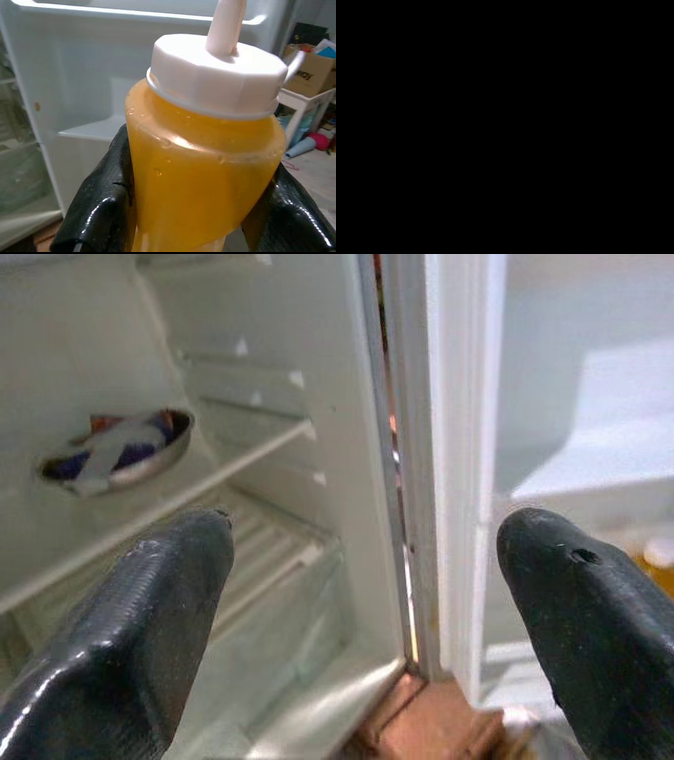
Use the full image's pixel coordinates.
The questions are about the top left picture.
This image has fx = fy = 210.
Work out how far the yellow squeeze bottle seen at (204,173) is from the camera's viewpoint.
Approximately 54 mm
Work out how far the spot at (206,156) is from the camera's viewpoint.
Approximately 53 mm
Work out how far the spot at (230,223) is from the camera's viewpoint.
Approximately 64 mm
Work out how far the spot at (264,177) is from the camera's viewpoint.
Approximately 59 mm
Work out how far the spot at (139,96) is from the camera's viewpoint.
Approximately 64 mm
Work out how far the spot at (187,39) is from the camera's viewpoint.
Approximately 68 mm
